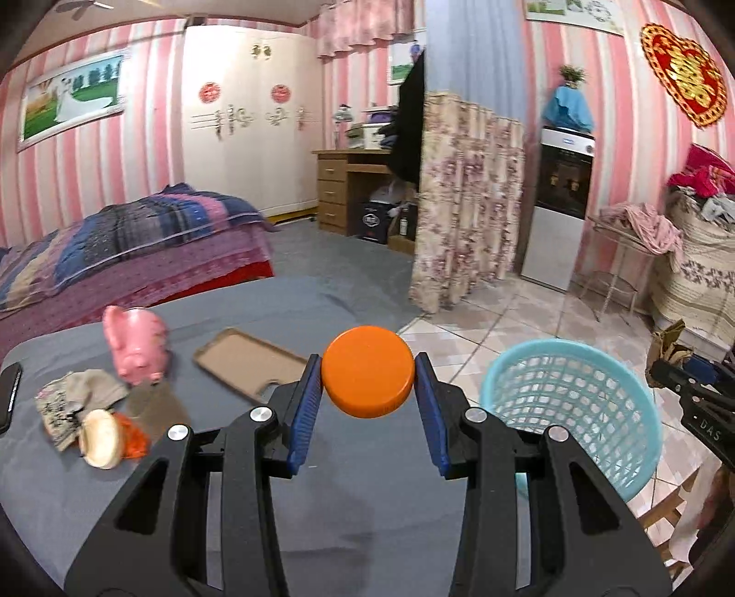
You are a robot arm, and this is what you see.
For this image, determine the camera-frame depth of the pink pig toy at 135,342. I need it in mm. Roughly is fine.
226
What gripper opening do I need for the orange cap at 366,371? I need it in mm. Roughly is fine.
36
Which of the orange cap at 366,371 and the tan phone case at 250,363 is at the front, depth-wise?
orange cap
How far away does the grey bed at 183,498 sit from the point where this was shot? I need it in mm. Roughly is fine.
41
